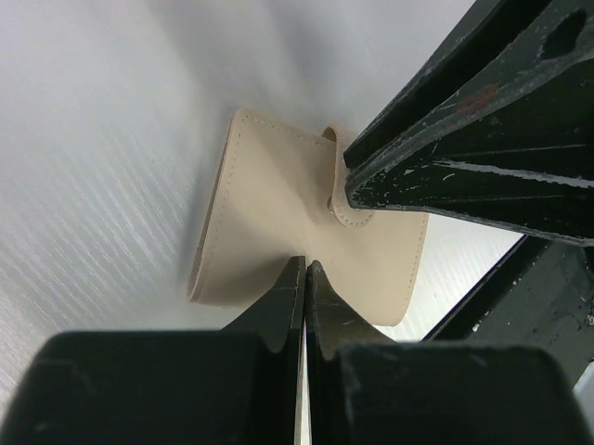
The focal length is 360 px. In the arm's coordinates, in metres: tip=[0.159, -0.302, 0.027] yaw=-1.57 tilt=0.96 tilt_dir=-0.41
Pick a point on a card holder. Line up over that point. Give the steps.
Card holder: pixel (274, 218)
Spot straight below the gripper: (287, 265)
Error right in the image ≈ -0.013 m
Error up in the image ≈ 0.022 m
Image right, in the arm's axes = (cos(yaw), sin(yaw)) = (cos(-1.57), sin(-1.57)) = (0.001, -1.000)
Image up, in the arm's axes = (-sin(yaw), cos(yaw)) = (1.000, 0.001)
Move = error right * image right + error up * image up = -0.013 * (0.001, -1.000) + 0.022 * (1.000, 0.001) = (0.022, 0.013) m
Target = tip + move = (0.159, -0.302) + (0.022, 0.013) = (0.181, -0.289) m
Length of the move = sqrt(0.022^2 + 0.013^2) = 0.026 m
Already lined up (within 0.02 m)? 0.026 >= 0.02, so no
